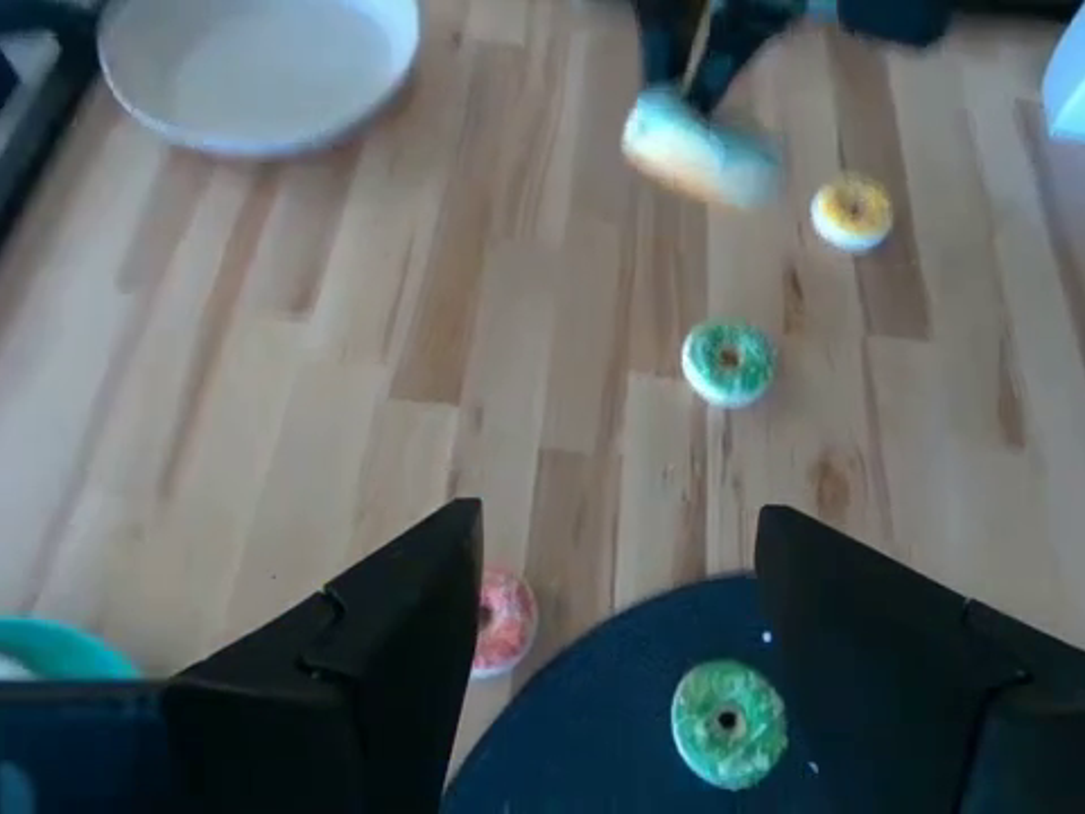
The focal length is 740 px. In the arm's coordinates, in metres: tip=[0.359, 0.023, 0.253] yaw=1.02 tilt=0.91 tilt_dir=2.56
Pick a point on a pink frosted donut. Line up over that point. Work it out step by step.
Pink frosted donut: pixel (507, 600)
Where the gripper would land: (576, 753)
Offset right in the picture ≈ -0.031 m
Offset up in the picture ≈ 0.061 m
Picture right, in the arm's axes = (cos(yaw), sin(yaw)) = (cos(1.02), sin(1.02)) = (0.523, 0.852)
Picture up, in the arm's axes = (-sin(yaw), cos(yaw)) = (-0.852, 0.523)
Move = offset right × picture right + offset up × picture up = -0.031 × (0.523, 0.852) + 0.061 × (-0.852, 0.523) = (-0.068, 0.005) m
Target = tip + move = (0.359, 0.023) + (-0.068, 0.005) = (0.291, 0.028) m
Length of the move = √((-0.068)² + 0.005²) = 0.068 m
Already lined up (within 0.02 m)? 0.068 ≥ 0.02, so no
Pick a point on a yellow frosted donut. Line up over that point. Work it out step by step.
Yellow frosted donut: pixel (848, 204)
Where the gripper would land: (576, 753)
Offset right in the picture ≈ 0.165 m
Offset up in the picture ≈ 0.300 m
Picture right, in the arm's axes = (cos(yaw), sin(yaw)) = (cos(1.02), sin(1.02)) = (0.523, 0.852)
Picture up, in the arm's axes = (-sin(yaw), cos(yaw)) = (-0.852, 0.523)
Move = offset right × picture right + offset up × picture up = 0.165 × (0.523, 0.852) + 0.300 × (-0.852, 0.523) = (-0.169, 0.297) m
Target = tip + move = (0.359, 0.023) + (-0.169, 0.297) = (0.190, 0.320) m
Length of the move = √((-0.169)² + 0.297²) = 0.342 m
Already lined up (within 0.02 m)? 0.342 ≥ 0.02, so no
